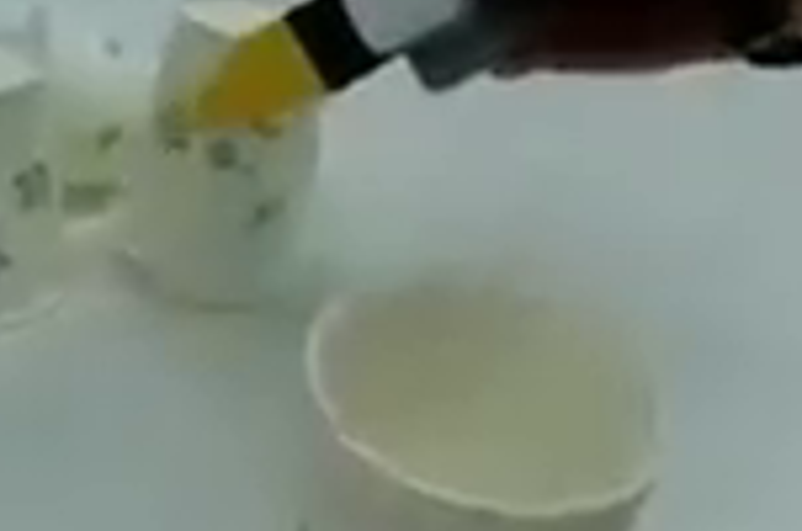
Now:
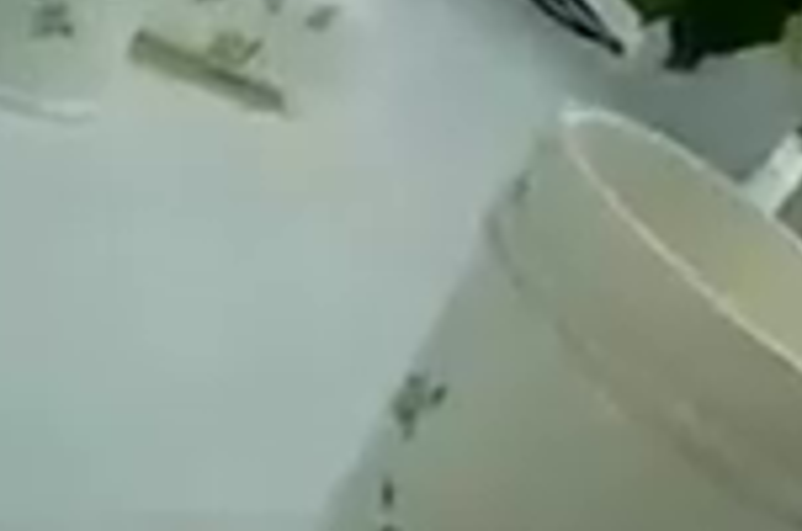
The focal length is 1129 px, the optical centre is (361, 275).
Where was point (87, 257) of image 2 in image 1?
[88, 442]
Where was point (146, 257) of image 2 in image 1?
[132, 415]
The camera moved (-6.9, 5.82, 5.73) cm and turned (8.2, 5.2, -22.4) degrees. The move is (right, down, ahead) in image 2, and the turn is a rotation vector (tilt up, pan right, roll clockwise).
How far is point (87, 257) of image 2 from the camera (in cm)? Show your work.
Match in image 1: (88, 442)
Lens distortion: small
Corrected for the turn = (88, 442) rotated by (-8.2, -5.2, 22.4) degrees = (-107, 470)
Shift in y = 470 - 257 = 213 px
Pixels from centre = 470 - 275 = 195 px
Depth = (focal length · move down - pixels from centre · move ahead) / shift = (1129 · 5.82 - 195 · 5.73) / 213 = (6570.78 - 1117.35) / 213 = 5453.43 / 213 = 25.6 cm
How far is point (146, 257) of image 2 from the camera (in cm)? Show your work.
Match in image 1: (132, 415)
Lens distortion: small
Corrected for the turn = (132, 415) rotated by (-8.2, -5.2, 22.4) degrees = (-51, 460)
Shift in y = 460 - 257 = 203 px
Pixels from centre = 460 - 275 = 185 px
Depth = (focal length · move down - pixels from centre · move ahead) / shift = (1129 · 5.82 - 185 · 5.73) / 203 = (6570.78 - 1060.05) / 203 = 5510.73 / 203 = 27.1 cm
